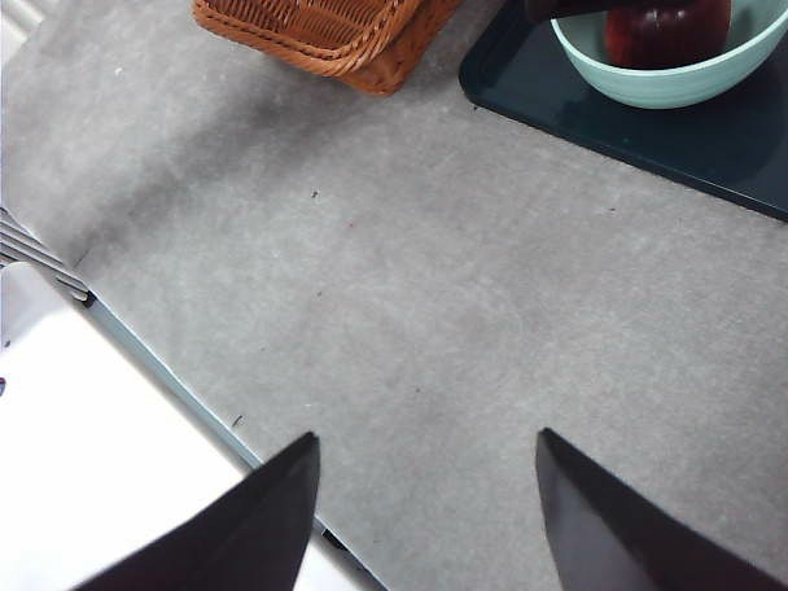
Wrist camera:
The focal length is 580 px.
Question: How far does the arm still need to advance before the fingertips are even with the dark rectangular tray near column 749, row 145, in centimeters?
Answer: 20.4 centimeters

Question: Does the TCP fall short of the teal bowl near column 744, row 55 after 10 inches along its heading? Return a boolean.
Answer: false

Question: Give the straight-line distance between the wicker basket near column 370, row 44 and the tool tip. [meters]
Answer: 0.289 meters

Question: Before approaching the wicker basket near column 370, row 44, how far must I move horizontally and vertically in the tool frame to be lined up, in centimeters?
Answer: left 3.2 centimeters; up 9.2 centimeters

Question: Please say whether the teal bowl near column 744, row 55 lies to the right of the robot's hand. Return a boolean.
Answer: true

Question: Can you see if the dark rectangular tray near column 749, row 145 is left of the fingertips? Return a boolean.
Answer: false

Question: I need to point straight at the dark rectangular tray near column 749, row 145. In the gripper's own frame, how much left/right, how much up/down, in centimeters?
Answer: right 16.4 centimeters; up 4.2 centimeters

